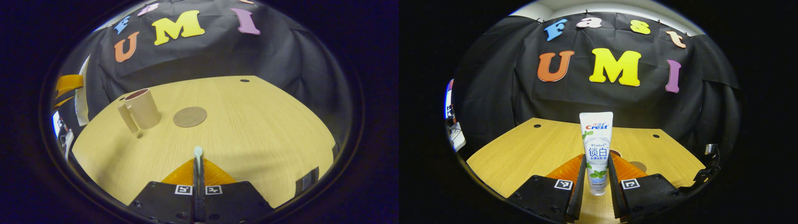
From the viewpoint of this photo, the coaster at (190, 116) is two hundred sixty-six millimetres away.
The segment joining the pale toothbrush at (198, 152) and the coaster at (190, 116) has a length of one hundred thirty-two millimetres.
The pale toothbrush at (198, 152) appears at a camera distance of one hundred fifty-three millimetres.
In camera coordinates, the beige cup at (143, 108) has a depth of two hundred twelve millimetres.
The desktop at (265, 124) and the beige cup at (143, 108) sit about two hundred ninety-one millimetres from each other.
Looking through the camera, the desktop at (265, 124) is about one hundred ninety-seven millimetres away.
